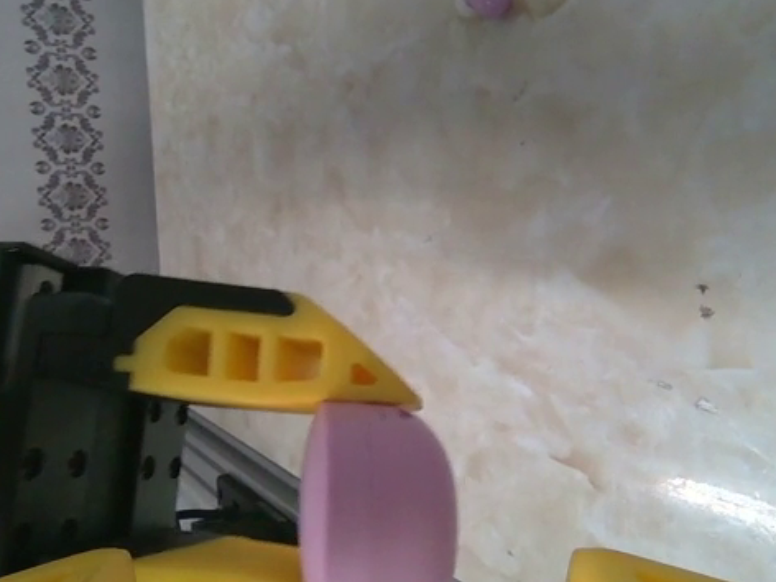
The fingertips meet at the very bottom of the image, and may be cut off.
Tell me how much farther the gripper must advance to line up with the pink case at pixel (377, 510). ~1.0in
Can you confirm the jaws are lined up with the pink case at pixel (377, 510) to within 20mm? yes
